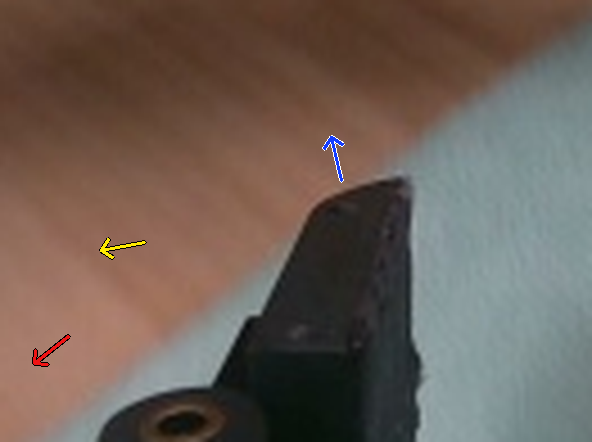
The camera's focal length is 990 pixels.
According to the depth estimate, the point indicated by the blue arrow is 17.4 centimetres from the camera.
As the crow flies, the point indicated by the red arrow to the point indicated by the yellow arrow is 2.1 centimetres.
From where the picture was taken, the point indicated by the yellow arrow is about 17.1 centimetres away.
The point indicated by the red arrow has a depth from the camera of 16.2 centimetres.
